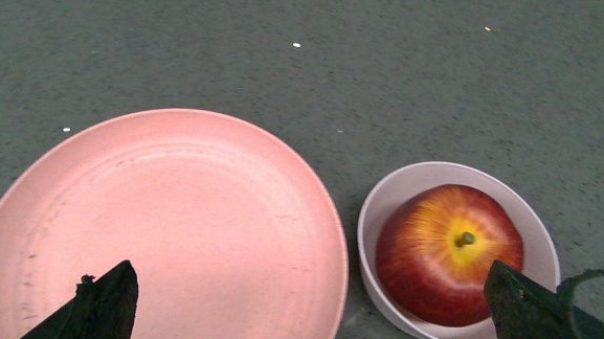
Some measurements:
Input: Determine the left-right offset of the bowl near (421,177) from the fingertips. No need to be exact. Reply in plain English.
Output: Estimate: 9 cm right.
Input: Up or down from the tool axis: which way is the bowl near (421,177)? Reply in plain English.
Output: In the gripper frame, the vertical direction toward the bowl near (421,177) is down.
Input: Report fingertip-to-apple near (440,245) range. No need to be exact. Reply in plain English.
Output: Approximately 14 cm.
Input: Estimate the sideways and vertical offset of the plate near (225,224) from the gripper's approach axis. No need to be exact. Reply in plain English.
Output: It's 4 cm left and 9 cm down in the gripper's frame.
